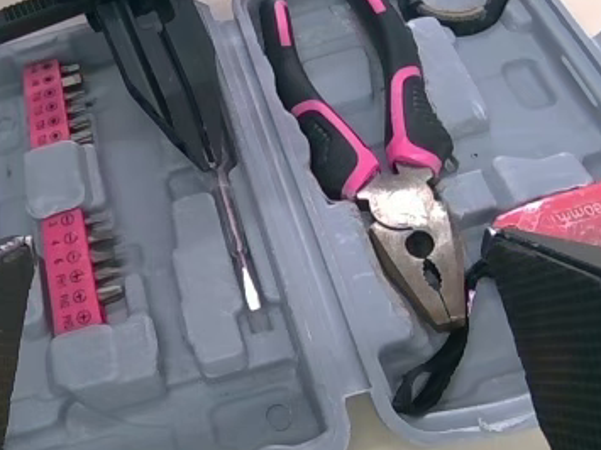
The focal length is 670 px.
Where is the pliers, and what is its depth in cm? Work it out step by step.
Location: (413, 235)
Endpoints: (318, 180), (448, 131)
Size in pixels = √((448 − 318)² + (180 − 131)²) = 139 px
Real size ≈ 4.9 cm
Distance from the camera = focal length × real size / size in pixels = 670 × 4.9 / 139 = 23.6 cm
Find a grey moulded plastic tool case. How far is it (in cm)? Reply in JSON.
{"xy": [156, 415], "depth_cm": 21.1}
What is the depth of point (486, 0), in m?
0.274
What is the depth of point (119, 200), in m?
0.251
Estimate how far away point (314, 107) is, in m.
0.250
